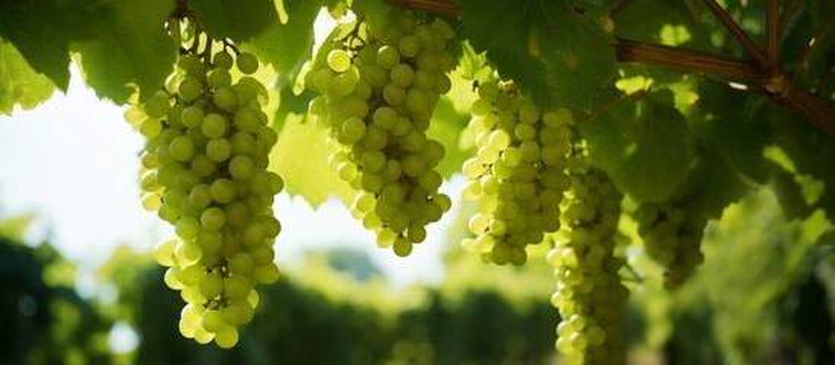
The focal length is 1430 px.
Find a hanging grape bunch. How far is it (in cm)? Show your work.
Position in the image: (212, 186)
Endpoints: (200, 37), (224, 347)
Apparent size = √((224 − 200)² + (347 − 37)²) = 311 px
Actual size ≈ 21.1 cm
Depth = focal length × actual size ÷ apparent size = 1430 × 21.1 ÷ 311 = 97.0 cm
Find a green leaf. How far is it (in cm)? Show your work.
Position in the image: (642, 146)
Endpoints: (601, 114), (685, 178)
Apparent size = √((685 − 601)² + (178 − 114)²) = 106 px
Actual size ≈ 9.6 cm
Depth = focal length × actual size ÷ apparent size = 1430 × 9.6 ÷ 106 = 129.5 cm
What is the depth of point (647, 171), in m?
1.310
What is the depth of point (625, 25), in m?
1.344
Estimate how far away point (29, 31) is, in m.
0.970
